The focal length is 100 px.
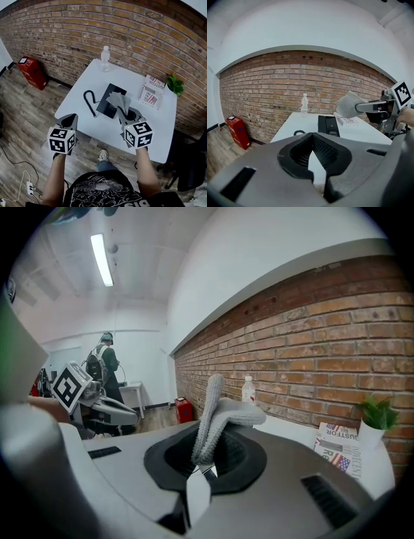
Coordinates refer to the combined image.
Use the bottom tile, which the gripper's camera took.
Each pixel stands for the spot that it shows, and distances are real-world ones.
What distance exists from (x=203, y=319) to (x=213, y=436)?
853 millimetres

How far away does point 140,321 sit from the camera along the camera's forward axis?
7.172 feet

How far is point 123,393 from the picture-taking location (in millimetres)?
1972

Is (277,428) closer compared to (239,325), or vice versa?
(277,428)

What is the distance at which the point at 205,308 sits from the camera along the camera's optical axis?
723 mm

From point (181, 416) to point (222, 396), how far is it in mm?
831

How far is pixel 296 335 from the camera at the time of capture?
33.8 centimetres

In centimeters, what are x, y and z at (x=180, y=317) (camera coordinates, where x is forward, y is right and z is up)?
(135.1, -43.1, 84.1)

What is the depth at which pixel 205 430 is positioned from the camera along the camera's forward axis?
7.6 centimetres

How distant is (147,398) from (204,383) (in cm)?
209.0

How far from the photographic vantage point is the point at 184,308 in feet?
3.825

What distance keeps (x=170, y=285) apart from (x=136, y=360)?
2.175m

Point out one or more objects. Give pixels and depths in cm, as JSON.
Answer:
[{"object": "grey cloth", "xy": [224, 417], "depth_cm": 8.0}]

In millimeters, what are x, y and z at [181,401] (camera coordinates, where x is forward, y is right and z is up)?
(1456, -417, -440)

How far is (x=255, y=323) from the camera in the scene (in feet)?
1.708

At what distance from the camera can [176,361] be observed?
2.394 meters

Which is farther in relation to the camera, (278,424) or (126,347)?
(126,347)

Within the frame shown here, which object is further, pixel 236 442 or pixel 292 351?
pixel 292 351
